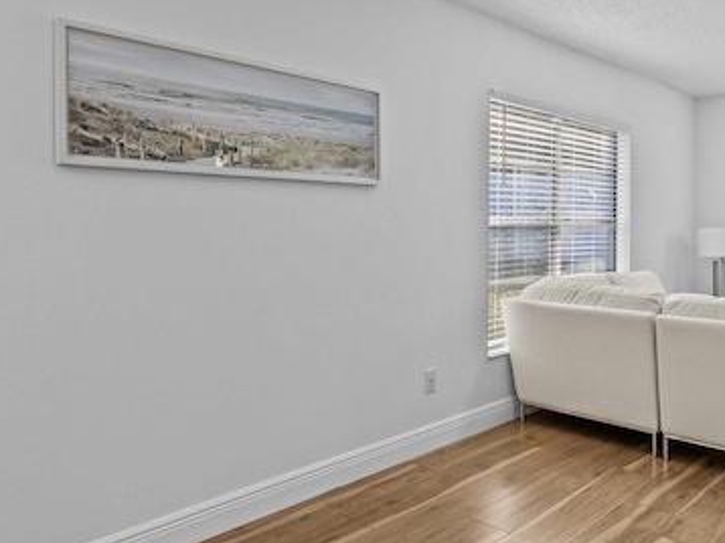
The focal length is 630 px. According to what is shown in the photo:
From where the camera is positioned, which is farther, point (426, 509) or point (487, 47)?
point (487, 47)

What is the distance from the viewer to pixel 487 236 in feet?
12.1

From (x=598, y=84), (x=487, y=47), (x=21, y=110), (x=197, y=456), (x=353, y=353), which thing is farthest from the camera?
(x=598, y=84)

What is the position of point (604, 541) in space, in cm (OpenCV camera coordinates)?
(93, 103, 238)

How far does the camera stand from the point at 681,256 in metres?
5.58

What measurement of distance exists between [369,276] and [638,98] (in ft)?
10.6

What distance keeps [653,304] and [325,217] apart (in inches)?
68.7

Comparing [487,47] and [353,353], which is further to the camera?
[487,47]

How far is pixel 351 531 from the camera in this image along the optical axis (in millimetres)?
2594

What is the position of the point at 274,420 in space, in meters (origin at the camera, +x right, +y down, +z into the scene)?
(-0.36, 0.63, 2.81)

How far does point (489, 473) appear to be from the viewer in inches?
122

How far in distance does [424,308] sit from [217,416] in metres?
1.21

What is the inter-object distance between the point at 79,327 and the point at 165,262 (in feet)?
1.16

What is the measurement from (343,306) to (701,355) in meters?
1.74

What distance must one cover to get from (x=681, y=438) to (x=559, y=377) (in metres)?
0.72

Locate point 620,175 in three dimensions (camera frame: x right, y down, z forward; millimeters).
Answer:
(2094, -779, 4858)

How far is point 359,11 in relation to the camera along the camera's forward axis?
299 centimetres

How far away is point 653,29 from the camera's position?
147 inches

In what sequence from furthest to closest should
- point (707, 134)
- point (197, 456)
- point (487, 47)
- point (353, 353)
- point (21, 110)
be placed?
point (707, 134), point (487, 47), point (353, 353), point (197, 456), point (21, 110)

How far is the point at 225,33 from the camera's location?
8.38 ft

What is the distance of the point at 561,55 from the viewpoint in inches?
164

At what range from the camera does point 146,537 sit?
2467 millimetres

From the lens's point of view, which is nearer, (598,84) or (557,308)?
(557,308)
